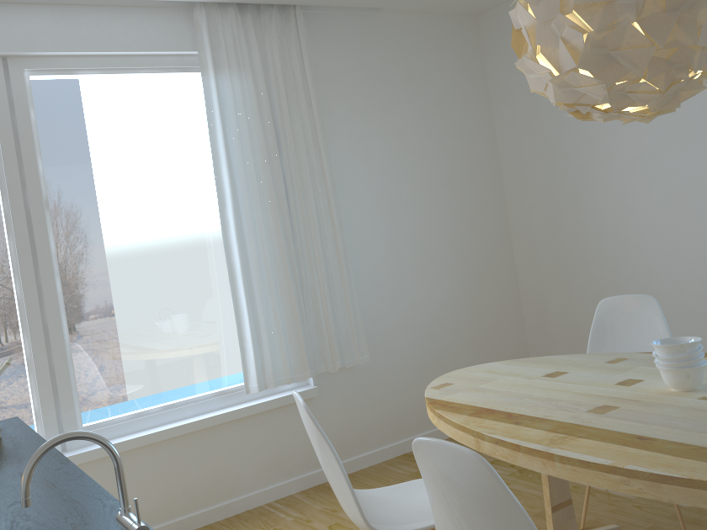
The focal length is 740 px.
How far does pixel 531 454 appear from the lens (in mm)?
2106

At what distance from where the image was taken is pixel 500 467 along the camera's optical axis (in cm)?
411

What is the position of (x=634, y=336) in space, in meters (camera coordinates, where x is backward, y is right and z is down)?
(-3.47, 1.28, 0.33)

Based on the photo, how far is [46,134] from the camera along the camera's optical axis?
11.8ft

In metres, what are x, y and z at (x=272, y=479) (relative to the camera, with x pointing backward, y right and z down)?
(-4.09, -0.44, 1.16)

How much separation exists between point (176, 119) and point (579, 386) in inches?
97.8

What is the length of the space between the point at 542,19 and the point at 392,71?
2618 mm

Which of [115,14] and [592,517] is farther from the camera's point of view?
[115,14]

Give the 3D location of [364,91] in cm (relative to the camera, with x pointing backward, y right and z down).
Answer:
(-453, 7, -107)

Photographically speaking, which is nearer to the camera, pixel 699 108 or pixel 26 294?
pixel 26 294

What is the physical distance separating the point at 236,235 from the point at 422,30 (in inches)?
76.1

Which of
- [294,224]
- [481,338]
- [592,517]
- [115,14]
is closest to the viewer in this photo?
[592,517]

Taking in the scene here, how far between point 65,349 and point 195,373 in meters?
0.70

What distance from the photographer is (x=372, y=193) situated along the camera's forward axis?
4.53m

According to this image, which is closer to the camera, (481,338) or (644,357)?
(644,357)

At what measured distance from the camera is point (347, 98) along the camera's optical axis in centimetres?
445

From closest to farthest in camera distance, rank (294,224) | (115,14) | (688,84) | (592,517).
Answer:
(688,84) → (592,517) → (115,14) → (294,224)

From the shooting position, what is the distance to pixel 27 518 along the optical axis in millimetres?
1410

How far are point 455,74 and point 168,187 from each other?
213 cm

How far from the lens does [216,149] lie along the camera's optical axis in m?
3.95

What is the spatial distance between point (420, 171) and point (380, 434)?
1.65 metres

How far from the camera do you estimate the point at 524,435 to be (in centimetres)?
222

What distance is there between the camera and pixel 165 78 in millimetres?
3930
